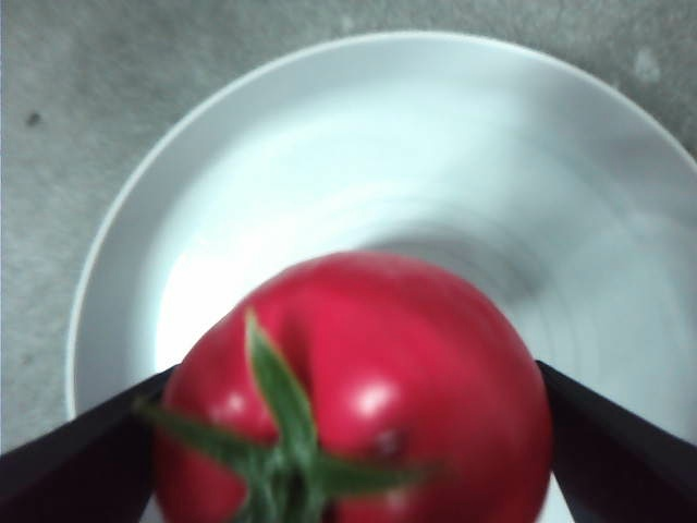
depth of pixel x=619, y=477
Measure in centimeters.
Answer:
8.6
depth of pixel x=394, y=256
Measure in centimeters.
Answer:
9.1
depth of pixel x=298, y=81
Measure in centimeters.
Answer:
13.4
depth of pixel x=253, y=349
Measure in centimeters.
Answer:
7.1
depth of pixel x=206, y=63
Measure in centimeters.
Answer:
15.1
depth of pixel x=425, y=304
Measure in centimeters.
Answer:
7.9
